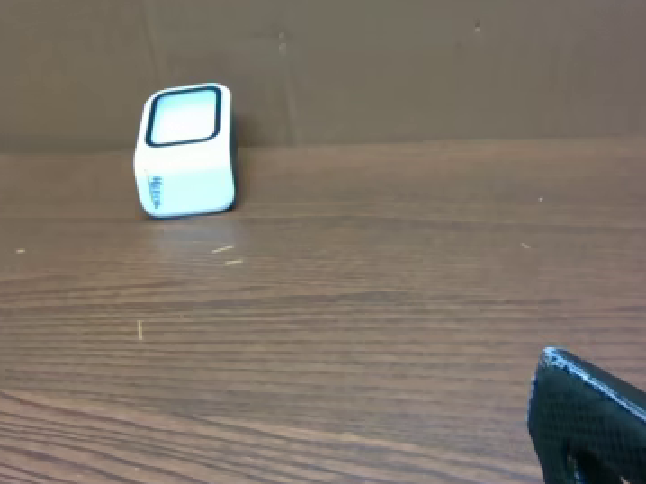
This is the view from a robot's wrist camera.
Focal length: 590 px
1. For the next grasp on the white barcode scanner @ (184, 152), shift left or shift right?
Left, judging by the image.
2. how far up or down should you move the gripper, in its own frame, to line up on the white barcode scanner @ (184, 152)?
The gripper's vertical error to the white barcode scanner @ (184, 152), expressed in its own frame, is 137 millimetres down.
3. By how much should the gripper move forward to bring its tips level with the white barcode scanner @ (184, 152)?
The white barcode scanner @ (184, 152) is 417 millimetres ahead.
